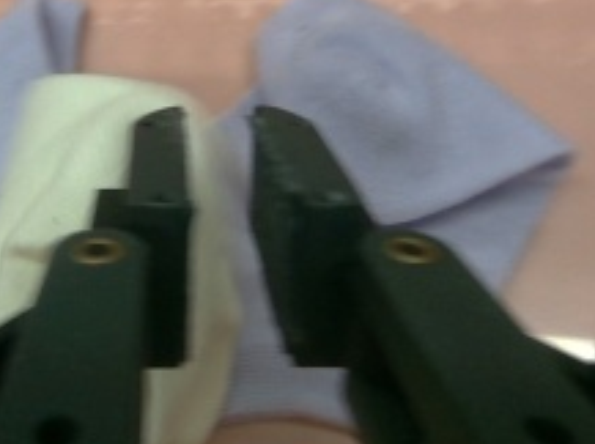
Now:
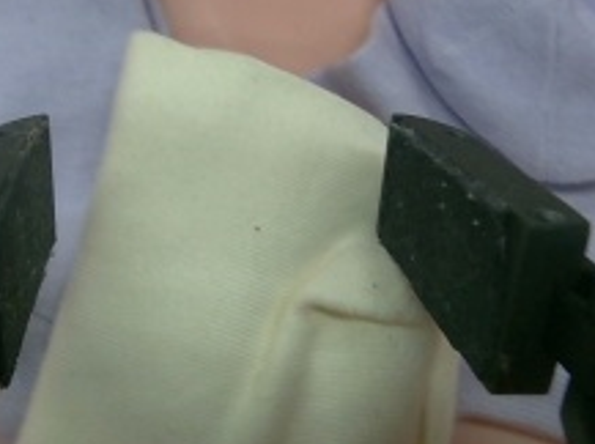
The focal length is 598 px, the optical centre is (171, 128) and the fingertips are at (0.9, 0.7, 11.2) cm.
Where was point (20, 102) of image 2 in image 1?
out of view
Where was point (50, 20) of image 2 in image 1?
out of view
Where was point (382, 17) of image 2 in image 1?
[250, 94]
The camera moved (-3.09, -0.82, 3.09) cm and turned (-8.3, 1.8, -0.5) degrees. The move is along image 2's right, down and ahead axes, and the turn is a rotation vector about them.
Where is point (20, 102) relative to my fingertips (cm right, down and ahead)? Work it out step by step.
Same point in image 1: out of view, so can't triangulate
Estimated depth ≈ 13.6 cm
Right of the camera = (x - centre x) * depth / focal length = (20 - 171) * 13.6 / 598 = -3.4 cm
Down from the camera = (y - centre y) * depth / focal length = (102 - 128) * 13.6 / 598 = -0.6 cm
Offset = (right, down, depth) - fingertips = (-3.4, -0.6, 13.6) - (0.9, 0.7, 11.2) = (-4.3, -1.3, 2.4) cm
Would closing now pinch that exact spot? no
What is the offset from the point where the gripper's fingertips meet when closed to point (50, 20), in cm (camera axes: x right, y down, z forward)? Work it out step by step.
Same point in image 1: out of view, so can't triangulate
Estimated depth ≈ 13.9 cm
Right of the camera = (x - centre x) * depth / focal length = (50 - 171) * 13.9 / 598 = -2.8 cm
Down from the camera = (y - centre y) * depth / focal length = (20 - 128) * 13.9 / 598 = -2.5 cm
Offset = (right, down, depth) - fingertips = (-2.8, -2.5, 13.9) - (0.9, 0.7, 11.2) = (-3.7, -3.2, 2.7) cm
Would closing now pinch that exact spot? no
